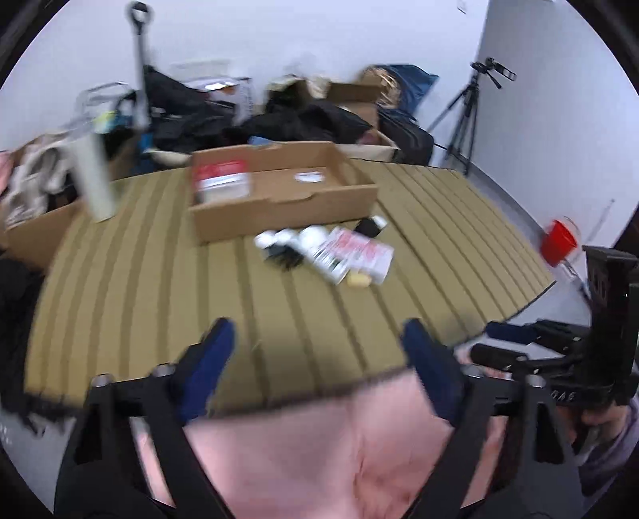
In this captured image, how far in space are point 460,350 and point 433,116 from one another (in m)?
1.324

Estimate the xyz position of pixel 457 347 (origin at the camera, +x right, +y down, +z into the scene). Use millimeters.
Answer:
(197, 131, 287)

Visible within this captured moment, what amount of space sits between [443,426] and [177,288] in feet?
1.205

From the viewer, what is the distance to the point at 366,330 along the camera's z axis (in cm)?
29.5

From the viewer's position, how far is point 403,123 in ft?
2.892

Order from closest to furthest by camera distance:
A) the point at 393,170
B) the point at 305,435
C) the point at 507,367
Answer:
the point at 507,367
the point at 305,435
the point at 393,170

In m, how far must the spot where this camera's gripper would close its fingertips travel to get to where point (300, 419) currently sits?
0.152

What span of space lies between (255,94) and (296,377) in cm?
102.2

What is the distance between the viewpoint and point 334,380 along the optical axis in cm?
24.5

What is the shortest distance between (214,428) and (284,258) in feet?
0.787

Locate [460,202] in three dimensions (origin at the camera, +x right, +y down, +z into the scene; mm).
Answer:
(391, -142, 581)

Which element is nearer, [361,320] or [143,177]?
[361,320]

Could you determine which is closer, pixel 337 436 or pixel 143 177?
pixel 337 436

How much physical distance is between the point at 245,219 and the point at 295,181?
19.3cm

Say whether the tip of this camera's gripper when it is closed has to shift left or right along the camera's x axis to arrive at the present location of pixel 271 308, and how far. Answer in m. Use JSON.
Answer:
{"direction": "left", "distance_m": 0.056}

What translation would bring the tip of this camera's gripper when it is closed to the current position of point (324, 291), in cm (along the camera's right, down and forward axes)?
(0.9, 1.4, 19.6)

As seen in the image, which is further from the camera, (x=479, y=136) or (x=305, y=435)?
(x=479, y=136)

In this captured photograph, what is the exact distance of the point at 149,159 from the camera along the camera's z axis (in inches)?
20.54

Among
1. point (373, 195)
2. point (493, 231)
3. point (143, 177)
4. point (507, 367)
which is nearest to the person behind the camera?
point (507, 367)

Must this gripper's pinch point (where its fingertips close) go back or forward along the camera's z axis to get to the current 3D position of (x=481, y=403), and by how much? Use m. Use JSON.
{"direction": "back", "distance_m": 0.077}

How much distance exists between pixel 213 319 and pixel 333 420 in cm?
18.0

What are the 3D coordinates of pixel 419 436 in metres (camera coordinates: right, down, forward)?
(0.108, 0.193, 0.191)

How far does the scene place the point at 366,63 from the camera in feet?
2.751

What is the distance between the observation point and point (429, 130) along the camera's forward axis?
1.089 meters

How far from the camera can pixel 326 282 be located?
1.104 feet

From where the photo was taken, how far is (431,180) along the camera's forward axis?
0.637 m

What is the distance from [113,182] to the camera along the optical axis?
439 millimetres
